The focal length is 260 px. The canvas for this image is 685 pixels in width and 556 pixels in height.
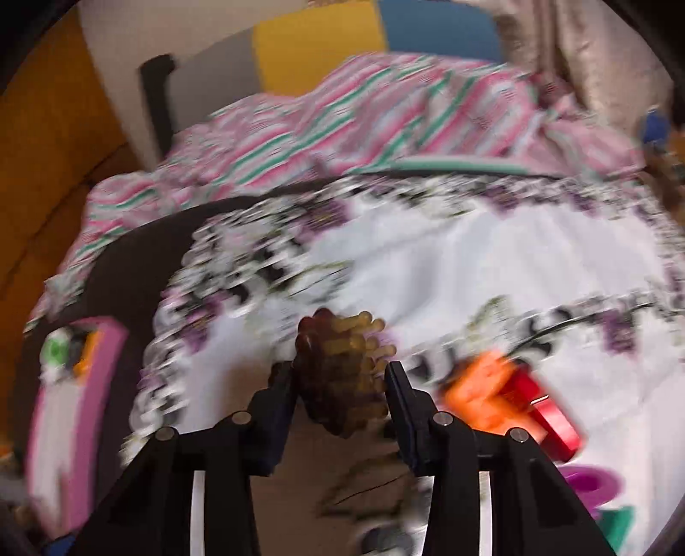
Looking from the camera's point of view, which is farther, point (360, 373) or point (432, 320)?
point (432, 320)

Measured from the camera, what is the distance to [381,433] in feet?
0.431

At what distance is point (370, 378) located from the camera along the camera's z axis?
0.356 feet

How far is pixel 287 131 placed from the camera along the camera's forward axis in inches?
17.74

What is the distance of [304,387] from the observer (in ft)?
0.367

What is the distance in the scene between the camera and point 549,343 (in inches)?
5.52

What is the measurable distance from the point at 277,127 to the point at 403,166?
0.292 m

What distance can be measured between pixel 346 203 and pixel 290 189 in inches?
3.64

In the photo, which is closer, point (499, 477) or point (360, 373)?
point (499, 477)

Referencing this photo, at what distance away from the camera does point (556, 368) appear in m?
0.129

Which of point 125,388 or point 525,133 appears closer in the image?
point 125,388

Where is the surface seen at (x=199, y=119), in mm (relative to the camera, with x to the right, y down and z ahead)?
(-481, -611, 644)

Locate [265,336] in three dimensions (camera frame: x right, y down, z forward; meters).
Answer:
(-0.053, 0.026, 0.179)

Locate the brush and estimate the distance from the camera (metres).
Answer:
[343, 372], 0.108 metres

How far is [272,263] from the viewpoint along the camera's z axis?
21.7 cm

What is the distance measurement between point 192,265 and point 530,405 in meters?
0.310

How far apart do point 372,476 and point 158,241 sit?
1.258ft

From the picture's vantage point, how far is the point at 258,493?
0.386ft
